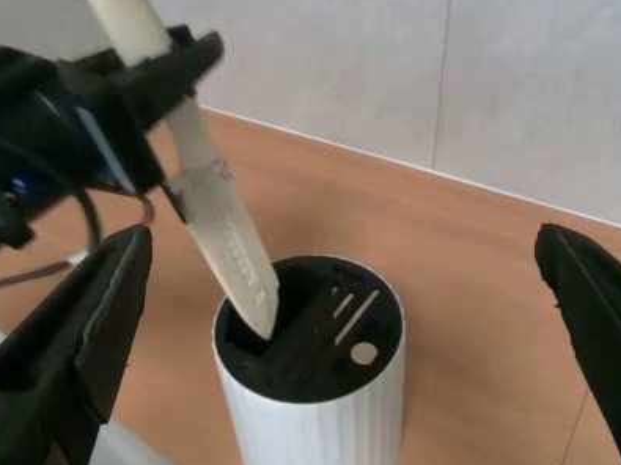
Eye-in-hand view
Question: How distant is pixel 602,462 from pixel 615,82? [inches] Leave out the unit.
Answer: 15.9

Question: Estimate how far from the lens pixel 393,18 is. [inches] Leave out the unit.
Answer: 26.9

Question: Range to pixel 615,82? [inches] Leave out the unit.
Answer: 22.7

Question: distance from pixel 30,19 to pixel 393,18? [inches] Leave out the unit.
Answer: 27.5

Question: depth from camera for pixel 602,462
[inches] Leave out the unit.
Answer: 17.8

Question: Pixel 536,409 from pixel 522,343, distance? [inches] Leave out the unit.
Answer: 3.3

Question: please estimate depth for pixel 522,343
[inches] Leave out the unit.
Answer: 22.2

